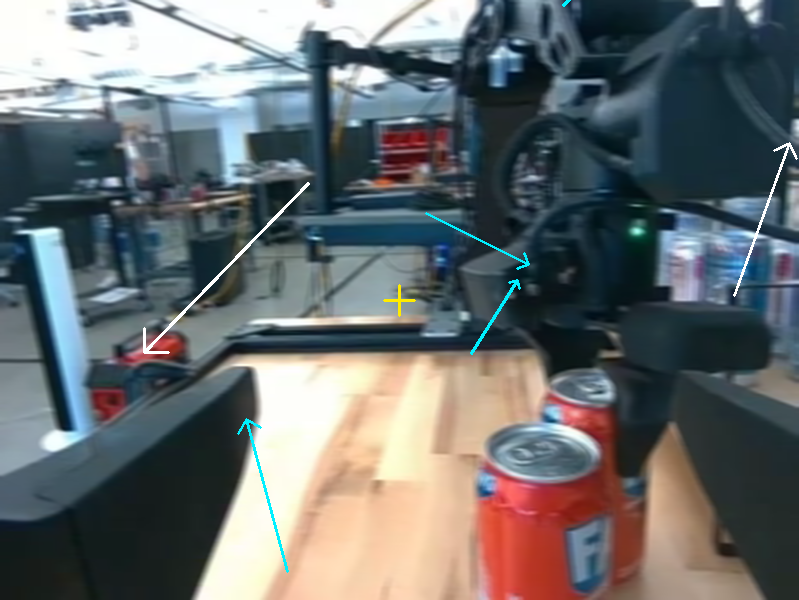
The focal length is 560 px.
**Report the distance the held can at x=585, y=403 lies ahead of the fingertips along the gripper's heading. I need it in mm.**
176

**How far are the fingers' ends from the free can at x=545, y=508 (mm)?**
157

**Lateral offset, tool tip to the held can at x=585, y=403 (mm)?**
right 83

